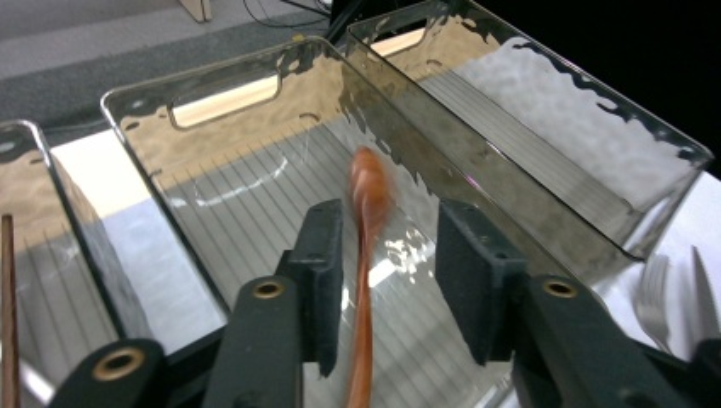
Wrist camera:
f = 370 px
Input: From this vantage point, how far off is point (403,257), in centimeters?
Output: 26.7 centimeters or so.
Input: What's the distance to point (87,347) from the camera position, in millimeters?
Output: Close to 200 millimeters.
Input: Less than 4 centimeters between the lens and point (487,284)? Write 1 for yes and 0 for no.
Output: 0
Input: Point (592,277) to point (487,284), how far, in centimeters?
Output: About 20.7 centimeters, straight-line.
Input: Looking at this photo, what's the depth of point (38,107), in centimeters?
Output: Close to 107.7 centimeters.
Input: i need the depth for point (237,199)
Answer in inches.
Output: 10.6 inches or so.
